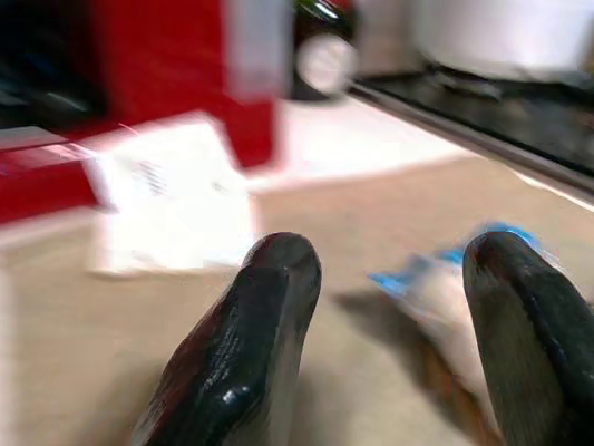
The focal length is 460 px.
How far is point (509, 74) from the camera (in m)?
0.467
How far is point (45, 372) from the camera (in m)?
0.158
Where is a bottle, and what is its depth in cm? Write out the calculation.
Position in the image: (324, 16)
Opposite edges: (294, 22), (355, 24)
Span in the image = √((355 - 294)² + (24 - 22)²) = 61 px
Actual span ≈ 6.2 cm
Depth = focal length · actual span / span in the image = 460 · 6.2 / 61 = 46.8 cm
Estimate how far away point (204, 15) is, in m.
0.252
